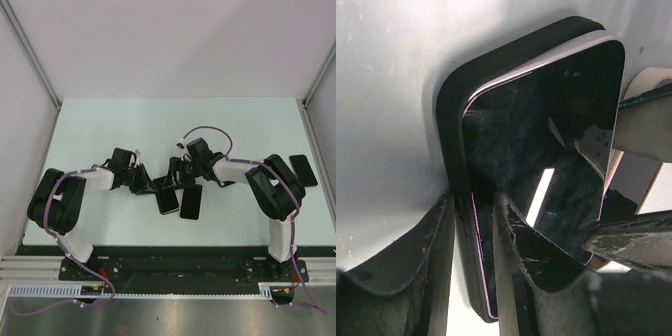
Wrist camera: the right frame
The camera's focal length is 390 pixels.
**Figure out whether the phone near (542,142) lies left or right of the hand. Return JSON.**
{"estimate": "right"}

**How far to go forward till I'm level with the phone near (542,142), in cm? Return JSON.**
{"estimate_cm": 1.5}

